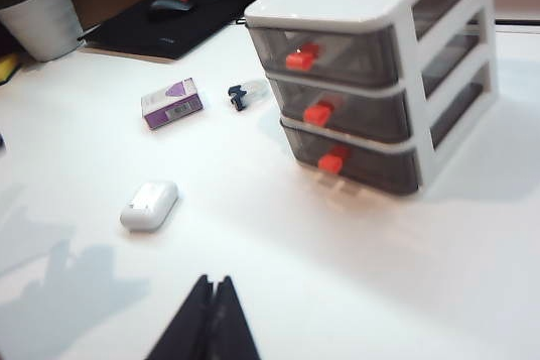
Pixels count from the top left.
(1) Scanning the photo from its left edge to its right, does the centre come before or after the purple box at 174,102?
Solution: After
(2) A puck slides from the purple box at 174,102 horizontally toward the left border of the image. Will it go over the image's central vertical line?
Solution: No
